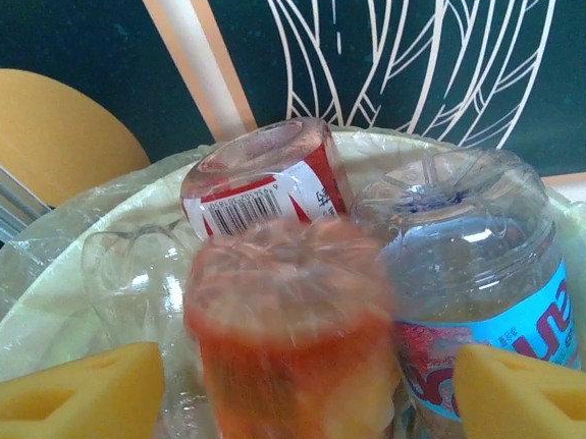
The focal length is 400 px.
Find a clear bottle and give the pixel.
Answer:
(130, 275)

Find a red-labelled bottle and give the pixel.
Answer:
(265, 187)

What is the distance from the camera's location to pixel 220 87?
0.311 m

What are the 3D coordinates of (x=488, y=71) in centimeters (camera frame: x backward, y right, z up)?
(-28.8, 14.3, 10.8)

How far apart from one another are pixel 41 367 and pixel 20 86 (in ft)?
0.789

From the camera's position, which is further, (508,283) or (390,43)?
(390,43)

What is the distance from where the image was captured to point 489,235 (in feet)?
0.427

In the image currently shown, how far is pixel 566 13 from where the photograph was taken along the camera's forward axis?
25.2 centimetres

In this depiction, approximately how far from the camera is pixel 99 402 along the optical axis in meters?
0.068

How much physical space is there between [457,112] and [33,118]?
0.353 meters

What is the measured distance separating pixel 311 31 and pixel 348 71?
0.041 metres

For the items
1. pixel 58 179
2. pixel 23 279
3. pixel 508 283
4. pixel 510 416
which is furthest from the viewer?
pixel 58 179

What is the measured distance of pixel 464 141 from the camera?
341mm

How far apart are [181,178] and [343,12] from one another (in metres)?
0.155

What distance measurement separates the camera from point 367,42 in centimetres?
27.6

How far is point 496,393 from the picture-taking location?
0.244ft

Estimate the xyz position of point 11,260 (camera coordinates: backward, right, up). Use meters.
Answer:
(-0.182, -0.126, -0.018)

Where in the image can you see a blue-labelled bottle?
(488, 285)

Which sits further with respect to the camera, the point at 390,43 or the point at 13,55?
the point at 13,55

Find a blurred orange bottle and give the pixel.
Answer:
(296, 325)

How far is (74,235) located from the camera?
19.5 cm
